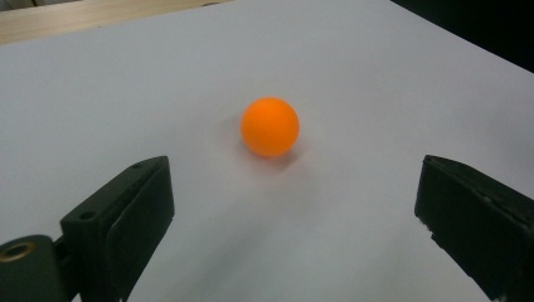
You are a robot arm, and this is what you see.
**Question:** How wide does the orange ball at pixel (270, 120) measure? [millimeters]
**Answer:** 38 mm

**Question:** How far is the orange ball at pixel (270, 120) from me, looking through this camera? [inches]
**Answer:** 7 in

